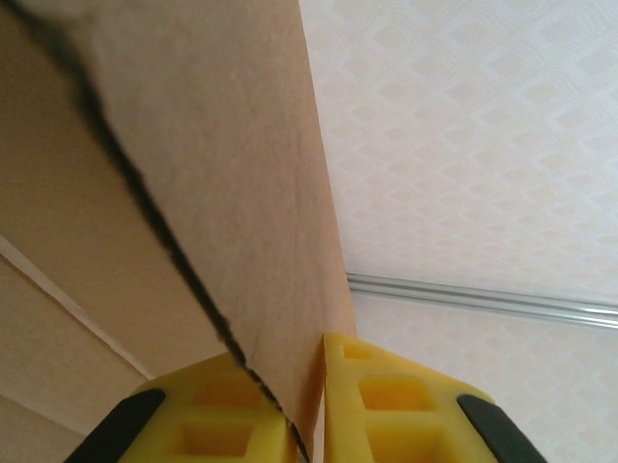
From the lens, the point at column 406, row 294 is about 82 centimeters away.
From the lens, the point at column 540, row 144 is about 42 centimeters away.
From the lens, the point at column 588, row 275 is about 63 centimeters away.
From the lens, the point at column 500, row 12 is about 32 centimeters away.
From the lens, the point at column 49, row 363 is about 21 centimeters away.
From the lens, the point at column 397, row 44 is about 37 centimeters away.
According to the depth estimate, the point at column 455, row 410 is 6 centimeters from the camera.
